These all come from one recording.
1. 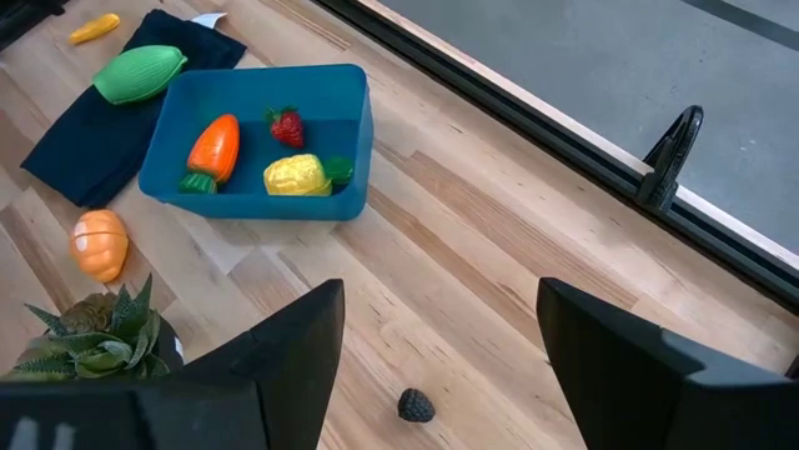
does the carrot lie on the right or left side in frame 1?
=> left
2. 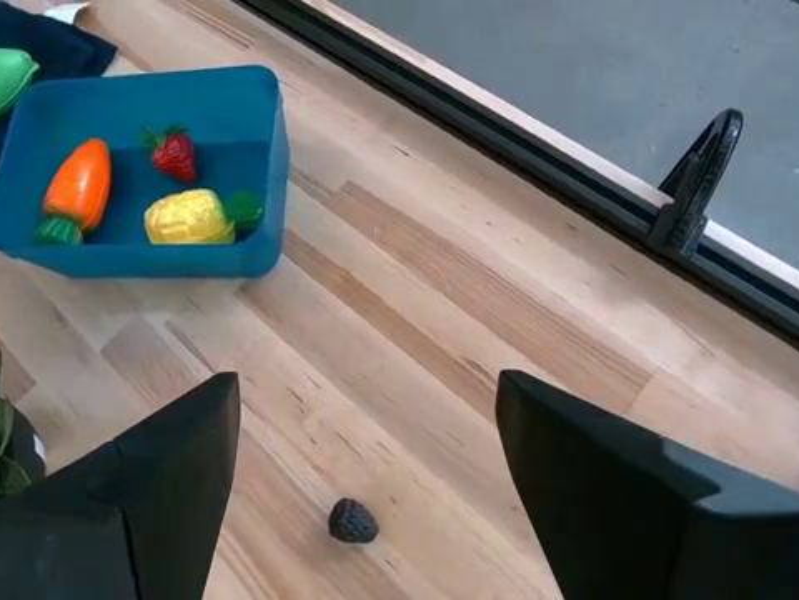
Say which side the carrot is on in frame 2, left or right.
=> left
